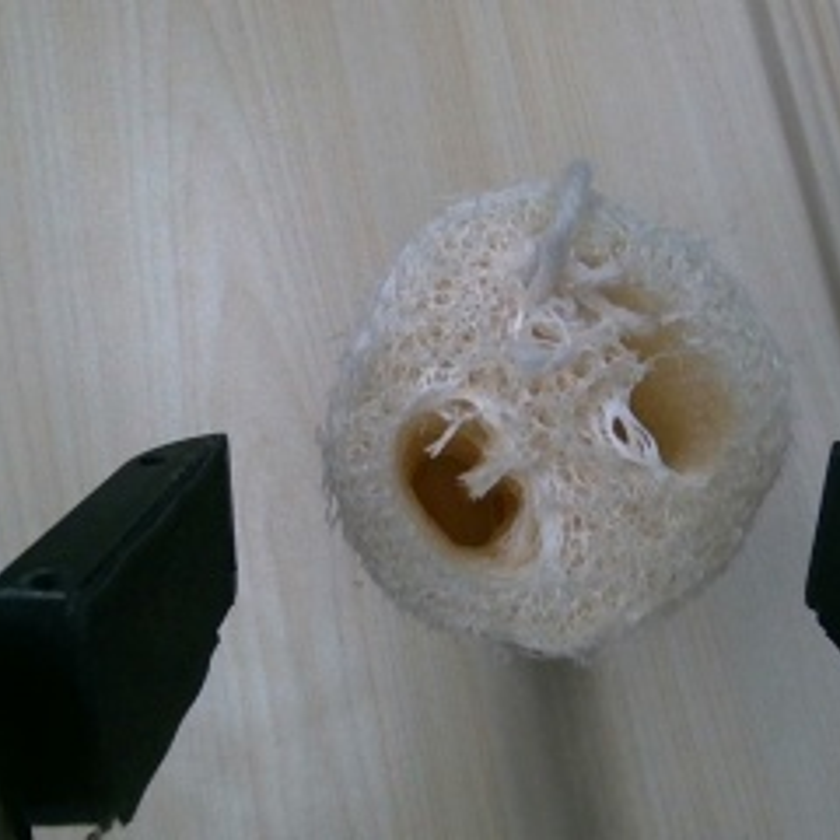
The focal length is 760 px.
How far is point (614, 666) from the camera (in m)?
0.166
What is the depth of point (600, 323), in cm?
9.4
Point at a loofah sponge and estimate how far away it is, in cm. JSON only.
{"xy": [554, 439], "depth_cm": 9.5}
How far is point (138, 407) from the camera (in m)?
0.177
